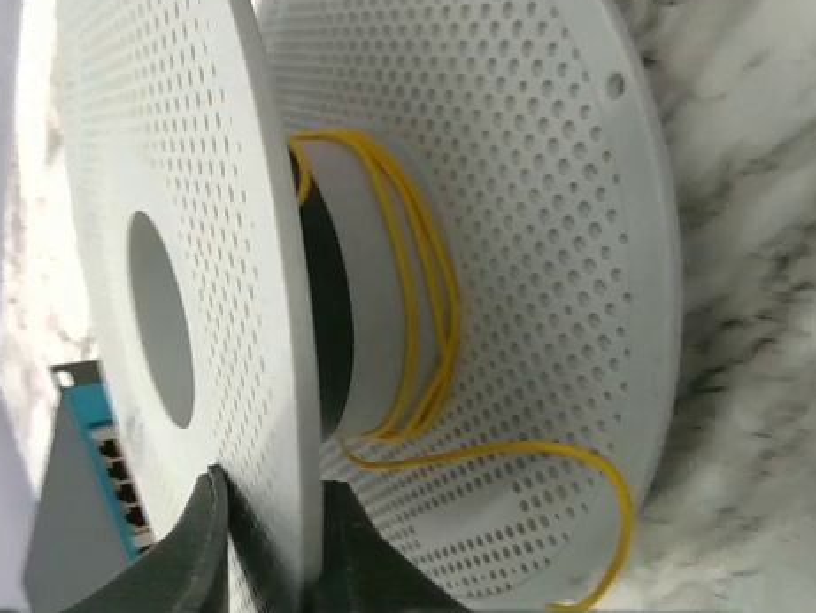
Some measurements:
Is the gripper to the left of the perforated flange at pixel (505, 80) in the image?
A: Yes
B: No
A: Yes
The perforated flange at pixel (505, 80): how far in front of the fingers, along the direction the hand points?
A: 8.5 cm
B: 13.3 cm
A: 8.5 cm
